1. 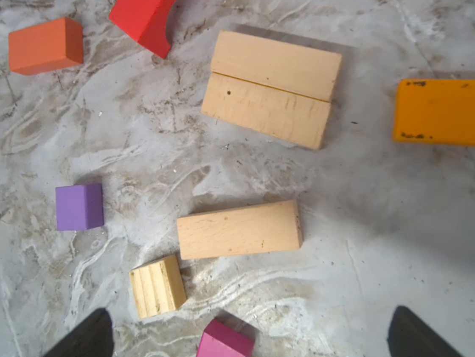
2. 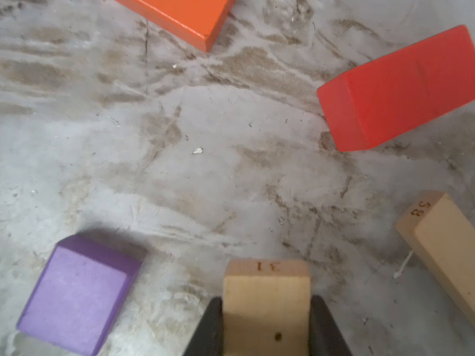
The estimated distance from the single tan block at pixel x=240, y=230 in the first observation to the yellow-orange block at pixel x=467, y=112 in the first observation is 12.7 centimetres.
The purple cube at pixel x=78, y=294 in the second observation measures 3.0 centimetres across.
